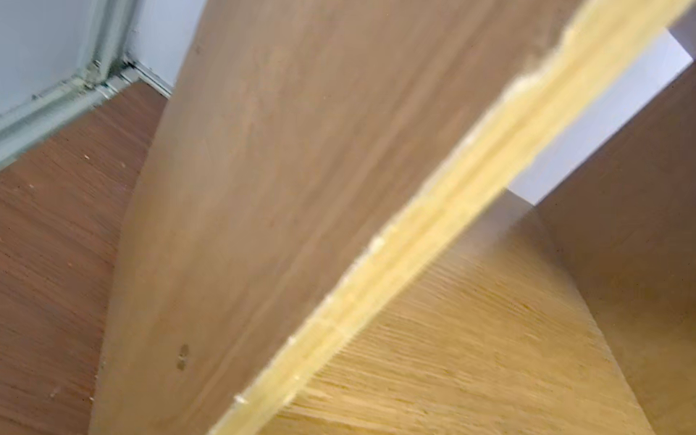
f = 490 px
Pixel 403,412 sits 183 millimetres from the camera.
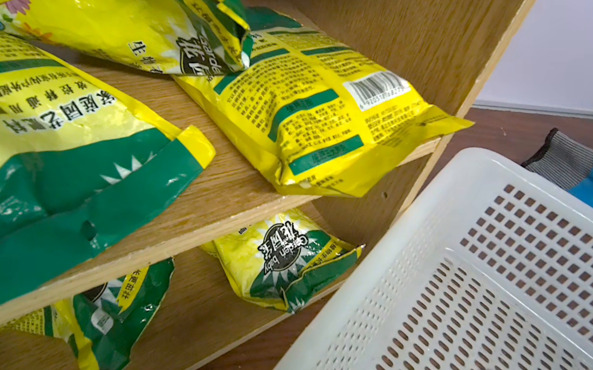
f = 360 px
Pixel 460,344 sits 325 millimetres from the camera.
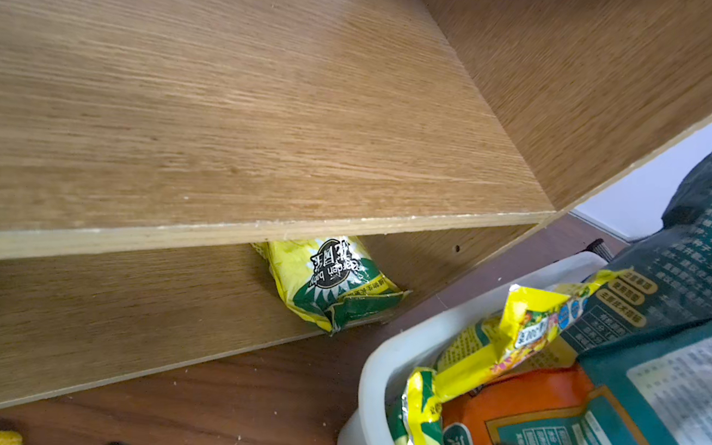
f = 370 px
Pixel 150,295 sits 223 millimetres from the camera.
